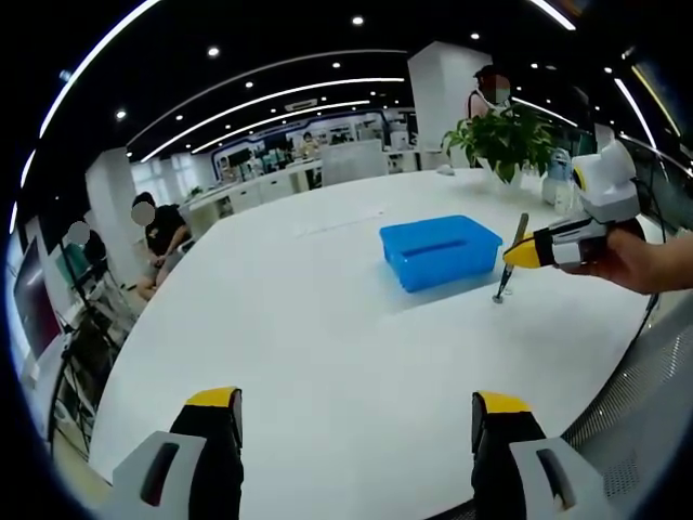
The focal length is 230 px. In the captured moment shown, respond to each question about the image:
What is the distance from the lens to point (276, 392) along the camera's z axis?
0.708ft

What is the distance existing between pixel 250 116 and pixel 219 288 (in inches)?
209.29

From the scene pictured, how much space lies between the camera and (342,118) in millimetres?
4014

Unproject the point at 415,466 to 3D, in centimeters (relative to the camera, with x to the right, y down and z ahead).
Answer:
(4.7, 15.2, 13.6)

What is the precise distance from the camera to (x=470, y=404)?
170 mm

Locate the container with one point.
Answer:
[439, 249]

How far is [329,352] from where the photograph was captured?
9.98 inches

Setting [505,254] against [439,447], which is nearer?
[439,447]

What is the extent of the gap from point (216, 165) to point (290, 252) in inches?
216.41

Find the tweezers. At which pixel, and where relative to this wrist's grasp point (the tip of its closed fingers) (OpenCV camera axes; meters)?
(506, 275), offset (0.184, -0.064, 0.128)

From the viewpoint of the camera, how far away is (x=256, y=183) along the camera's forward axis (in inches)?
89.54

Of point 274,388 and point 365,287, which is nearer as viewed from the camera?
point 274,388

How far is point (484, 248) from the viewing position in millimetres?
294

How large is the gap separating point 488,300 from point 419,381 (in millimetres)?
155

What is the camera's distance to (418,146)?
8.759ft

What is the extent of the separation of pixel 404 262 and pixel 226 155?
18.368 feet

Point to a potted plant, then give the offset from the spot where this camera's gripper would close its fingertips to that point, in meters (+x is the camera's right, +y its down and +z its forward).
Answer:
[505,135], offset (0.417, -0.467, 0.334)

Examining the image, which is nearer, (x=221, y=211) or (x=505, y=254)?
(x=505, y=254)

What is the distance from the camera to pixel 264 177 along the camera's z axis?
90.93 inches

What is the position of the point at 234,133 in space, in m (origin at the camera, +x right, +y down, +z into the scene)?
(-2.767, -3.293, 3.808)
